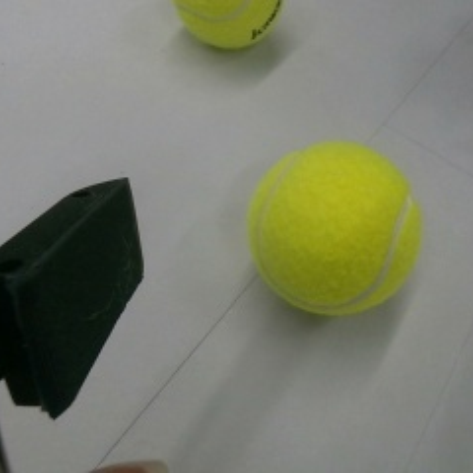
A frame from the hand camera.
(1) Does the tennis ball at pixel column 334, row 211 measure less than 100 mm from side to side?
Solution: Yes.
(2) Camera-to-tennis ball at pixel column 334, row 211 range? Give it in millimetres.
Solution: 137
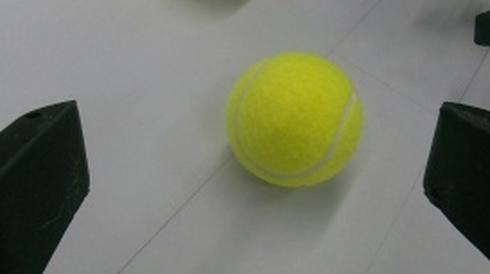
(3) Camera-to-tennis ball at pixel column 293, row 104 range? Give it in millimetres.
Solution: 164
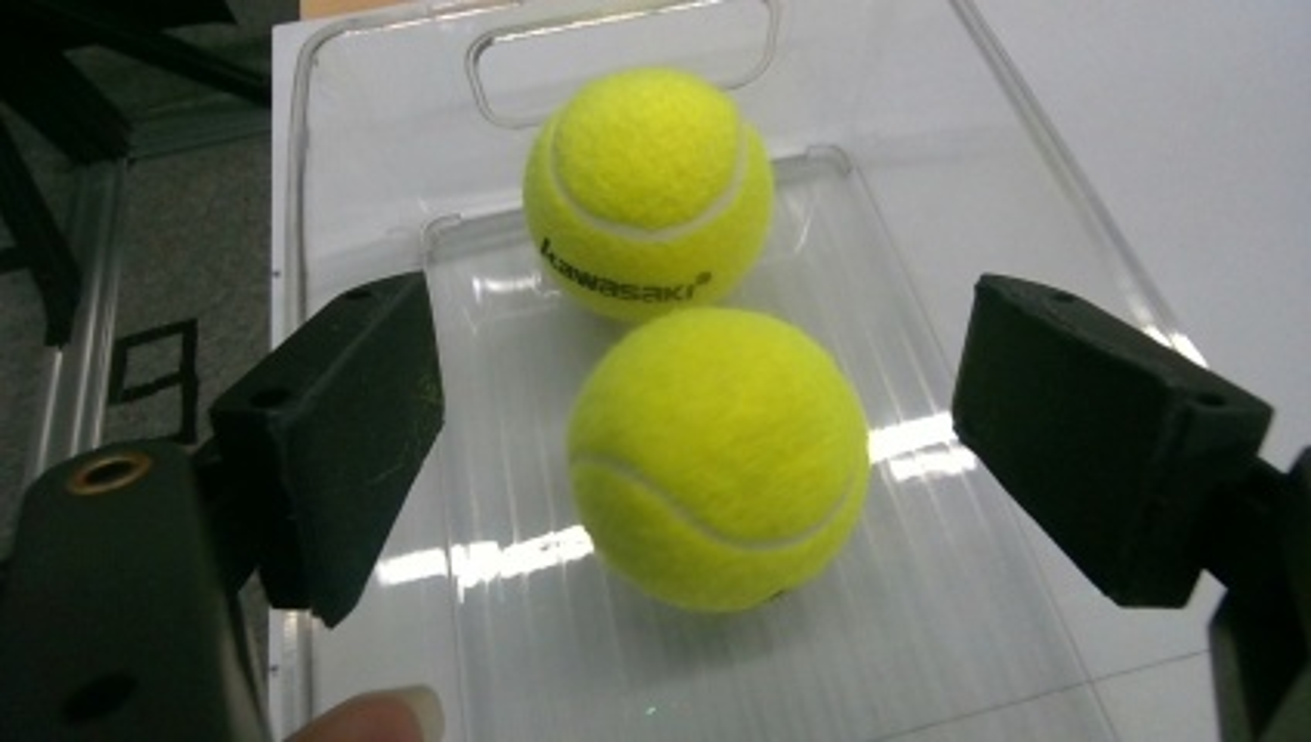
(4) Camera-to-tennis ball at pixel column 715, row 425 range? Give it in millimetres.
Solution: 129
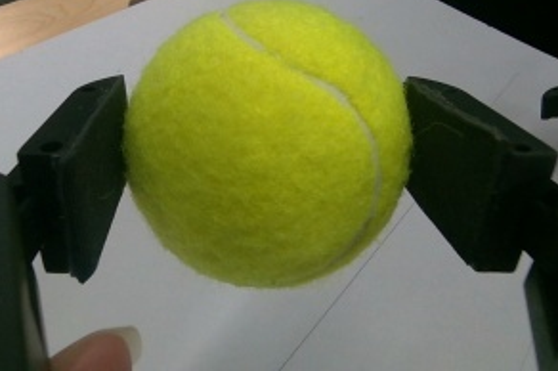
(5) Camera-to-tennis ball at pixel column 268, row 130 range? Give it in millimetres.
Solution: 80
